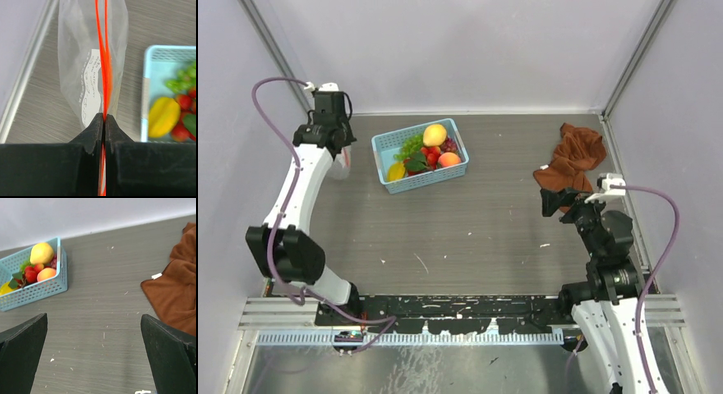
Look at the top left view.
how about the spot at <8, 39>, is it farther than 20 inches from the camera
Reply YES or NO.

NO

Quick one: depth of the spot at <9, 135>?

Estimated at 16.5 inches.

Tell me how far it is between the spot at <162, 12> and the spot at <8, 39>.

Close to 14.7 inches.

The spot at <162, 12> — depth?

15.4 inches or so.

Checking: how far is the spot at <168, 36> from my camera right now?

Estimated at 15.2 inches.

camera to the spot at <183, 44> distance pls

Estimated at 15.0 inches.

